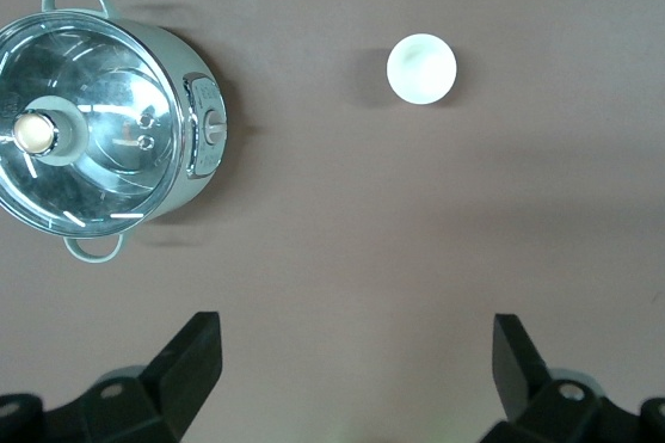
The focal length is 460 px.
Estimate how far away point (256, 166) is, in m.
0.62
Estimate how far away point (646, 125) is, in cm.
59.6
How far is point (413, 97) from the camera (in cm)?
52.2
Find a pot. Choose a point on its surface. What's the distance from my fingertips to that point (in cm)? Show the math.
Where the fingertips would meet: at (356, 338), depth ≈ 16.4 cm
Pot: at (112, 111), depth ≈ 56.6 cm
Ahead = object depth - fingertip depth = 56.6 - 16.4 = 40.2 cm
Right of the fingertips ≈ -32.6 cm
Down from the fingertips ≈ -12.7 cm
Total distance = √(ahead² + right² + down²) = √(40.2² + (-32.6)² + (-12.7)²) = 53.3 cm
